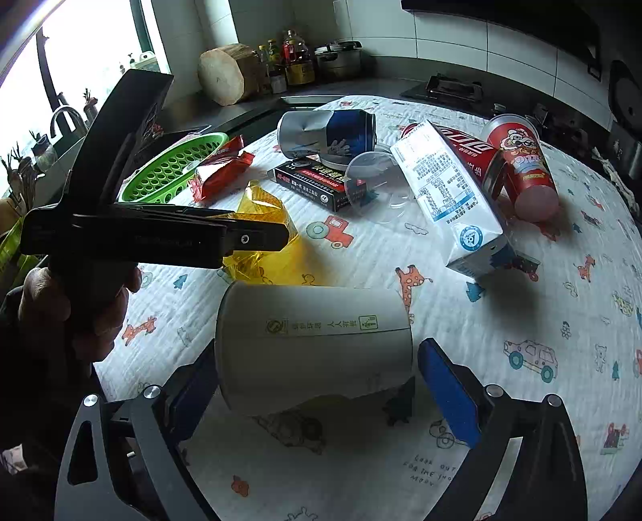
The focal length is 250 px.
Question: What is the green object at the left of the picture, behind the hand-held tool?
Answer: It is a green plastic basket with holes in it.

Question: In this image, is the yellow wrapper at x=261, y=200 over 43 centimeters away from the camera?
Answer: No

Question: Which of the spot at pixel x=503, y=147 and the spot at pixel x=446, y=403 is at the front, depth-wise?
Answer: The spot at pixel x=446, y=403

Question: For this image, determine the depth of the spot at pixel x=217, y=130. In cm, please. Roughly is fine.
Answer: Roughly 63 centimeters

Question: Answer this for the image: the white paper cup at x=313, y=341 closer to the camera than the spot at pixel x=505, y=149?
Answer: Yes

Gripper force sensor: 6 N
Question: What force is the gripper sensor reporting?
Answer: 6 N

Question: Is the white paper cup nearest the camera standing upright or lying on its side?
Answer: Lying on its side

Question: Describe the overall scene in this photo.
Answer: A table in a kitchen is covered with a white cloth printed with animals and vehicles, and cups, cartons, cans and wrappers are scattered on it. A hand holds a black tool at the left, and black gripper jaws reach in from the bottom. Behind the table are a counter with a pot and bottles, and a window at the left.

